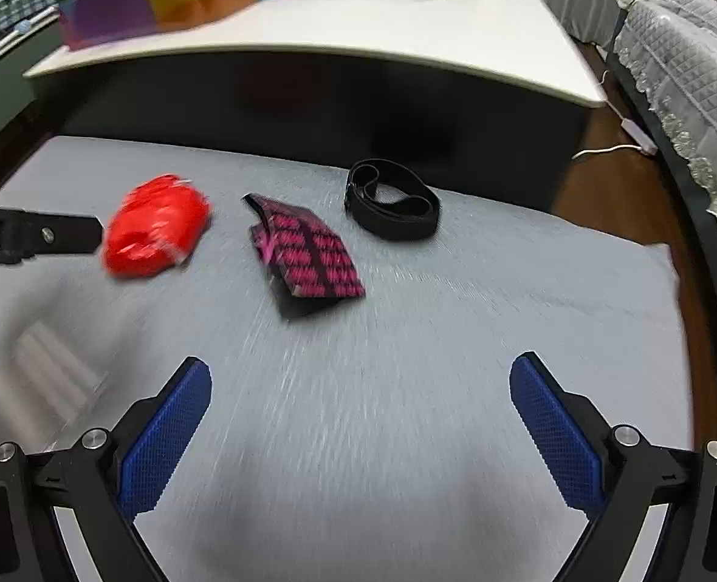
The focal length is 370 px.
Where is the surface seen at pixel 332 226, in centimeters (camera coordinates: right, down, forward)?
(-1.7, -4.2, 24.0)

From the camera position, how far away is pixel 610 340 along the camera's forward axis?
7.61 inches

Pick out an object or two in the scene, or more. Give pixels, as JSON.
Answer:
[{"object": "black band", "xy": [391, 204]}]

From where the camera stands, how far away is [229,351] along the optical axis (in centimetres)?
19.5

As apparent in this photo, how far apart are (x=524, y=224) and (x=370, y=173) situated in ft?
0.372

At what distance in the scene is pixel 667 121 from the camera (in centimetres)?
67.2

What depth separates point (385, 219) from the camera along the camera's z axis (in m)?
0.222

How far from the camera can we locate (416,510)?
0.496ft

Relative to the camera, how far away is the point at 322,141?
0.253 metres

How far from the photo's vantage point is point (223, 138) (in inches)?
10.79

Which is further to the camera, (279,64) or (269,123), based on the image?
(269,123)

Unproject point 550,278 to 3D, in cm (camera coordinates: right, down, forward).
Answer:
(12.3, -0.6, 21.8)

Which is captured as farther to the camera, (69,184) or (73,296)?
(69,184)

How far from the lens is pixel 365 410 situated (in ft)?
0.587

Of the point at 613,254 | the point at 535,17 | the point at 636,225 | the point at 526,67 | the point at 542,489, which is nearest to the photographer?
the point at 542,489

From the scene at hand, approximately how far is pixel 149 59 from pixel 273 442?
293 mm

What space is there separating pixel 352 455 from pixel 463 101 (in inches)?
8.14

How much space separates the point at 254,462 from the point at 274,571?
0.057 metres
